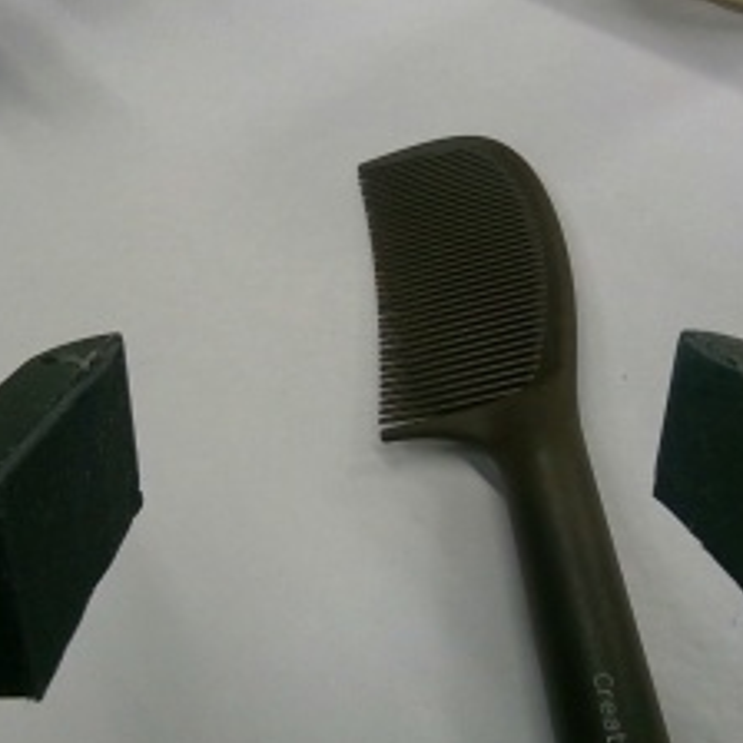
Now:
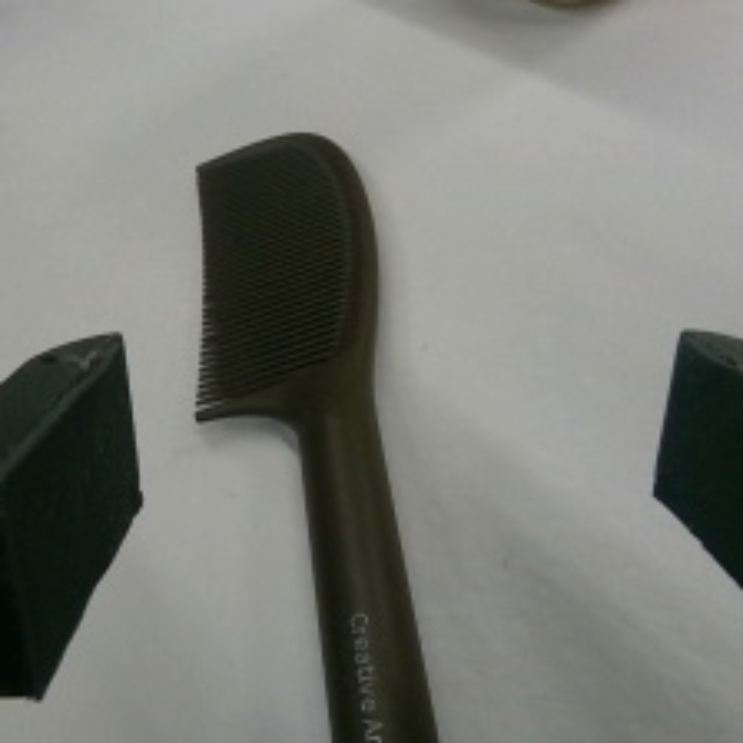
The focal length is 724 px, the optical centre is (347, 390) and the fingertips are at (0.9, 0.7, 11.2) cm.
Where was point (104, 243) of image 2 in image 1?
[261, 242]
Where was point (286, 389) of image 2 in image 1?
[485, 414]
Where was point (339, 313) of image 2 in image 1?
[538, 334]
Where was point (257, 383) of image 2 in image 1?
[447, 404]
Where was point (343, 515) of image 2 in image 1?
[567, 560]
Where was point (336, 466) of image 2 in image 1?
[554, 506]
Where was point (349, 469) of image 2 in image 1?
[569, 509]
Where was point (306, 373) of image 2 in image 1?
[504, 397]
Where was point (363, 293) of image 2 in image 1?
[562, 314]
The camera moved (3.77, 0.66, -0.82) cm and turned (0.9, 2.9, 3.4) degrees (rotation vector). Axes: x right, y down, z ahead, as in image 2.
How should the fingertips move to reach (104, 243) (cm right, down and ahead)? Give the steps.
Same point in image 1: (261, 242)
Lens distortion: small
Corrected for the turn = (261, 242) rotated by (-0.9, -2.9, -3.4) degrees = (216, 259)
Disparity in x = 216 − 104 = 112 px
Pixels from centre = 216 − 347 = -131 px
Depth = (focal length × move right − pixels from centre × move ahead) ÷ disparity = (724 × 3.77 − (-131) × (-0.82)) ÷ 112 = (2729.48 − 107.42) ÷ 112 = 2622.06 ÷ 112 = 23.4 cm
Right of the camera = (x − centre x) × depth ÷ focal length = (104 − 347) × 23.4 ÷ 724 = -7.9 cm
Down from the camera = (y − centre y) × depth ÷ focal length = (243 − 390) × 23.4 ÷ 724 = -4.8 cm
From the fingertips = (right, down, depth) − fingertips = (-7.9, -4.8, 23.4) − (0.9, 0.7, 11.2) = (-8.8, -5.5, 12.2) cm
Between the fingers? no
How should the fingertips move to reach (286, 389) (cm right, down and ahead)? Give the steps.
Same point in image 1: (485, 414)
Lens distortion: small
Corrected for the turn = (485, 414) rotated by (-0.9, -2.9, -3.4) degrees = (449, 418)
Disparity in x = 449 − 286 = 163 px
Pixels from centre = 449 − 347 = 102 px
Depth = (focal length × move right − pixels from centre × move ahead) ÷ disparity = (724 × 3.77 − 102 × (-0.82)) ÷ 163 = (2729.48 − (-83.64)) ÷ 163 = 2813.12 ÷ 163 = 17.3 cm
Right of the camera = (x − centre x) × depth ÷ focal length = (286 − 347) × 17.3 ÷ 724 = -1.5 cm
Down from the camera = (y − centre y) × depth ÷ focal length = (389 − 390) × 17.3 ÷ 724 = 0.0 cm
From the fingertips = (right, down, depth) − fingertips = (-1.5, 0.0, 17.3) − (0.9, 0.7, 11.2) = (-2.4, -0.7, 6.1) cm
Between the fingers? no
